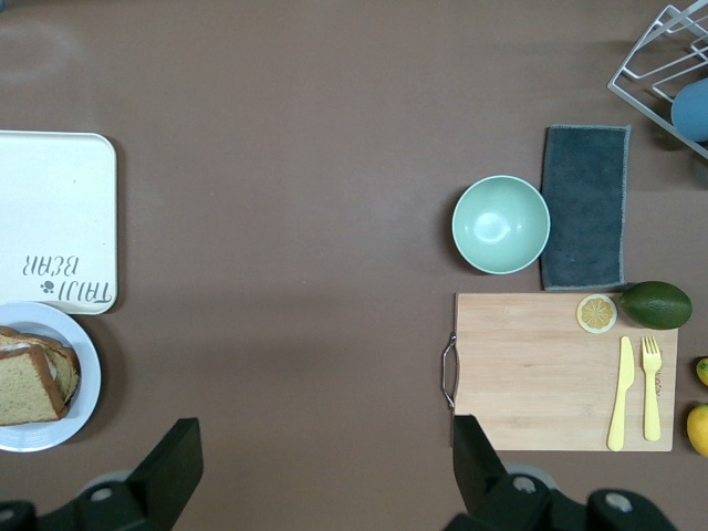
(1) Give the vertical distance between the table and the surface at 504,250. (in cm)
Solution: 1.8 cm
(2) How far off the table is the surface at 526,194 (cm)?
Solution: 3.4 cm
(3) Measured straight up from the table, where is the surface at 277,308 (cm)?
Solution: 0.0 cm
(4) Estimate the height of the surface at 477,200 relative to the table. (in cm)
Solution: 2.2 cm
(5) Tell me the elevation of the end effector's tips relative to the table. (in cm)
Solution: 46.9 cm
